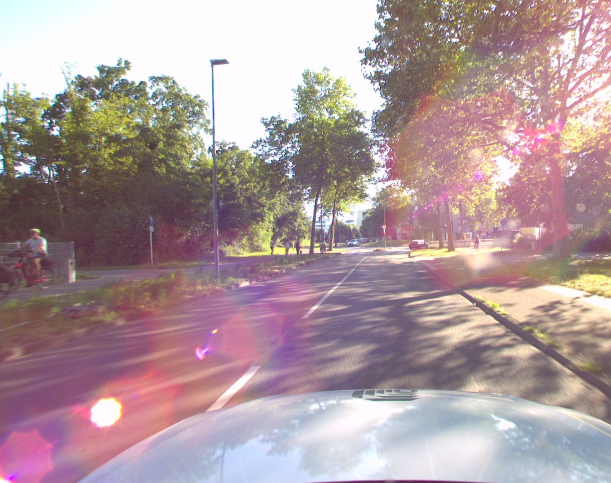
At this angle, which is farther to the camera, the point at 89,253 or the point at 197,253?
the point at 197,253

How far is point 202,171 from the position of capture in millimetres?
47231

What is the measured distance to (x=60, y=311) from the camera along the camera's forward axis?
300 inches

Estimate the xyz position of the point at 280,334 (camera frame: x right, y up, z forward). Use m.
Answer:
(-0.35, -1.48, 6.65)

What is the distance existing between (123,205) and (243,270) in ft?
45.6

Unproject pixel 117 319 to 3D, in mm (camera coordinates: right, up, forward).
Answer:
(-3587, -1509, 8785)

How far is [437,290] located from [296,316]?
531 cm

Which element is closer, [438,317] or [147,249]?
[438,317]

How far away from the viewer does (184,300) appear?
37.2 ft

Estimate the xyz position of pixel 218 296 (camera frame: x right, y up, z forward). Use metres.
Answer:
(-2.29, -1.51, 11.86)

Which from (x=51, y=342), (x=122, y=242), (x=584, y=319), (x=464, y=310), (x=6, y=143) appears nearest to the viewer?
(x=584, y=319)

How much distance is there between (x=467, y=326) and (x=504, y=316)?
113cm

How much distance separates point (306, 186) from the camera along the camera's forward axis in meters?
40.0

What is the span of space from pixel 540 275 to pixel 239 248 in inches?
1489

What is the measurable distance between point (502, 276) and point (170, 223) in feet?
89.2

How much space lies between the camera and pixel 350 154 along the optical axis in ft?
114

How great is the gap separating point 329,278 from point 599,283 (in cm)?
939

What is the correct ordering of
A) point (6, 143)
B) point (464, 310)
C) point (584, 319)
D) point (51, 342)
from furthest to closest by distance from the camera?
point (6, 143) > point (464, 310) > point (51, 342) > point (584, 319)

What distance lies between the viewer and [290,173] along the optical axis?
38174 millimetres

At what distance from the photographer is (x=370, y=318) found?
7.45 metres

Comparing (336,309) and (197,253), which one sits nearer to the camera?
(336,309)

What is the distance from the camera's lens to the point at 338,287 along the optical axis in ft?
41.5

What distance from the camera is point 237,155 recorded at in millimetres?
63278
